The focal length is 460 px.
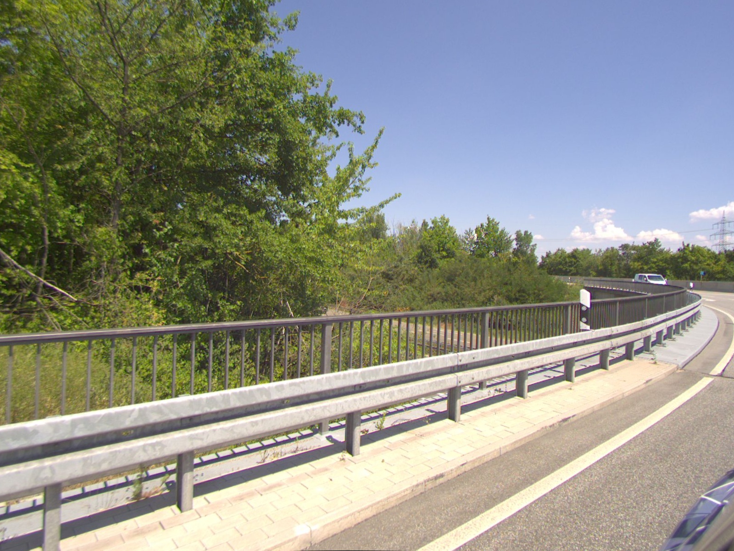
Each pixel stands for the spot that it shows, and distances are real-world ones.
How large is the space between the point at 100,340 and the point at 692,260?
94748mm

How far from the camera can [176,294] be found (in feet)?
26.2

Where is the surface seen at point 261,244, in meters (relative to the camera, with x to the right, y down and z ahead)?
(-1.82, -0.51, 7.78)

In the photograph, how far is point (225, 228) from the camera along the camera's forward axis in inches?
323

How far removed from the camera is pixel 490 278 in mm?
69235

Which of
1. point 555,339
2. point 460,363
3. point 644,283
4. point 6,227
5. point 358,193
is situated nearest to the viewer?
point 555,339

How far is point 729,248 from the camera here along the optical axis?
255 ft

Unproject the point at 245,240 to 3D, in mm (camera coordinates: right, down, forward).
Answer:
(-2346, -653, 8729)

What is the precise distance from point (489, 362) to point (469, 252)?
135ft

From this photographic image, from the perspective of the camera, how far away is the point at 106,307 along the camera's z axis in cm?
708

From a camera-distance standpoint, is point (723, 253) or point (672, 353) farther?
point (723, 253)

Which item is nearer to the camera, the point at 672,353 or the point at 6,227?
the point at 6,227

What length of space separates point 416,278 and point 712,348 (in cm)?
6482

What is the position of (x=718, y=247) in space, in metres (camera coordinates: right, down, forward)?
(58.90, -4.52, 78.64)

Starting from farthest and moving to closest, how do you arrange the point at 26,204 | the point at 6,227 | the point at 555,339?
the point at 6,227
the point at 26,204
the point at 555,339

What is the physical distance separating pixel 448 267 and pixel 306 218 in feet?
199

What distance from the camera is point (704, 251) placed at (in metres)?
80.2

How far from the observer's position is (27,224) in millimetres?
7402

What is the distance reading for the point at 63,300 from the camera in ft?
25.0

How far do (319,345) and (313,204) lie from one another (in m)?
6.61

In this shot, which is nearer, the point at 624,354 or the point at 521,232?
the point at 624,354

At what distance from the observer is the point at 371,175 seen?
1506 centimetres

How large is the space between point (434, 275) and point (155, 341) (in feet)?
223
